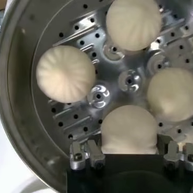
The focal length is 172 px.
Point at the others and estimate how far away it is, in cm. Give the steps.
Pixel: (66, 73)
Endpoints: (38, 60), (91, 87)
Size in the image = √((91 - 38)² + (87 - 60)²) = 59 px
Actual size ≈ 7.1 cm
Distance = focal length × actual size / size in the image = 172 × 7.1 / 59 = 20.7 cm
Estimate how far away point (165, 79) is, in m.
0.223
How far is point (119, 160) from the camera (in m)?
0.157
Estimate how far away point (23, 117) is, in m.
0.210
